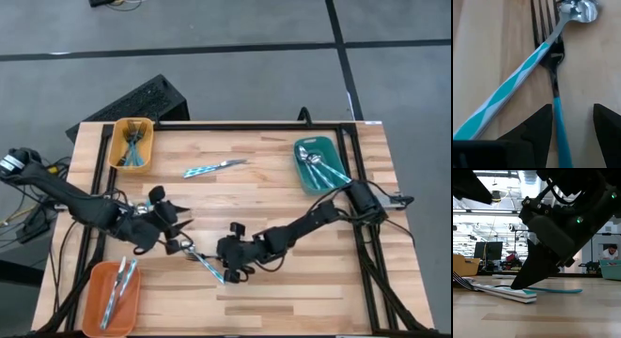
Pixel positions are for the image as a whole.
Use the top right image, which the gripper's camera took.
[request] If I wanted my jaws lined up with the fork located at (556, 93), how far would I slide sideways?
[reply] left: 1.2 centimetres
